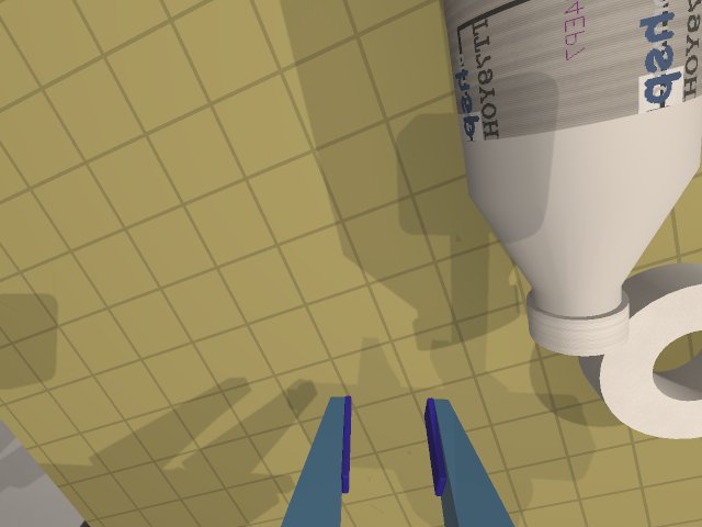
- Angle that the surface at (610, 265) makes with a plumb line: 64 deg
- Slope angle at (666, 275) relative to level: 90 deg
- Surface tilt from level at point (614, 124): 3 deg
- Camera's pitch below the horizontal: 69 deg
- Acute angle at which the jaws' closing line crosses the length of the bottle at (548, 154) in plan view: 77 deg
